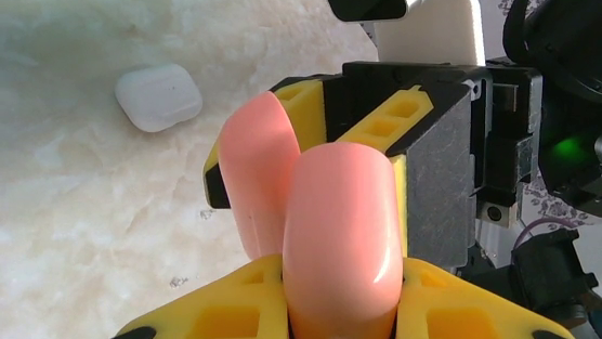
How far should the jaws open to grab the small white case at x=159, y=98, in centimeters? No need to be exact.
5 centimetres

Tell me the distance from the viewpoint to the small white case at x=159, y=98. [centimeters] No need to be exact.
29 centimetres

